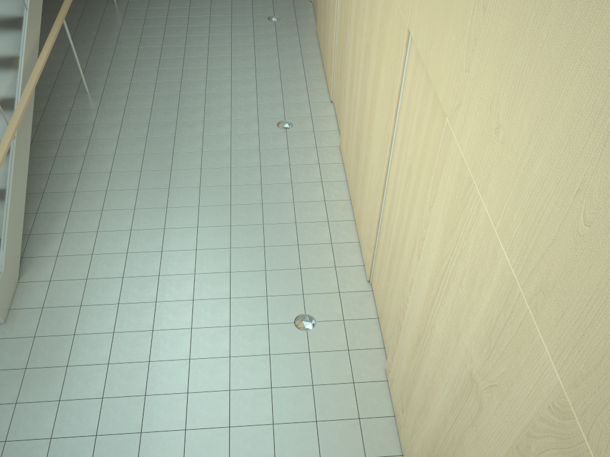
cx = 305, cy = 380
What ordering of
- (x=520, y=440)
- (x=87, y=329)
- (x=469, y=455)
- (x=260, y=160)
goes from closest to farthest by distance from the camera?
(x=520, y=440) < (x=469, y=455) < (x=87, y=329) < (x=260, y=160)

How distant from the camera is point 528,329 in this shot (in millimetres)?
1710

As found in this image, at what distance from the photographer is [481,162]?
2.01m

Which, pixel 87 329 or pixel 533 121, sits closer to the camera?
pixel 533 121

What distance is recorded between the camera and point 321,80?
6.61m

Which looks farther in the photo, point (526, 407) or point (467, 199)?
point (467, 199)

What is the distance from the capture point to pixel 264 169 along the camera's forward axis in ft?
18.1

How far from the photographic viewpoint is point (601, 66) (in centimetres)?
126

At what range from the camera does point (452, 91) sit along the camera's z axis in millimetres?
2265

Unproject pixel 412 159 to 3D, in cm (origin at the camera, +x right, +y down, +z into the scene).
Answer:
(65, -133, 305)

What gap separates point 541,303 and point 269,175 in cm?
447

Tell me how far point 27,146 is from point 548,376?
5257 mm

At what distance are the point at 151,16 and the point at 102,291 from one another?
5.69 metres

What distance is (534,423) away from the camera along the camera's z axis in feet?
5.60

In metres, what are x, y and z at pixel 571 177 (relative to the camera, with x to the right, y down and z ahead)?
(0.75, -0.57, 1.42)

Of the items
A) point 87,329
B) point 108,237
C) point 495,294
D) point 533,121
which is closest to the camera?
point 533,121

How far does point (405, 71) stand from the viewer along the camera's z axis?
307 cm

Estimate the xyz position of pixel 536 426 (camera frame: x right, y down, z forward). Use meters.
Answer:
(0.78, 0.16, 1.70)

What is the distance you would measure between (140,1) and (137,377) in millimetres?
7230

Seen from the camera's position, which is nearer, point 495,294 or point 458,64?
point 495,294

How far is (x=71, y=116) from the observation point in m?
6.07

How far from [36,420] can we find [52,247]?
1.92 m

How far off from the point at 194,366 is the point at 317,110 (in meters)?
3.98
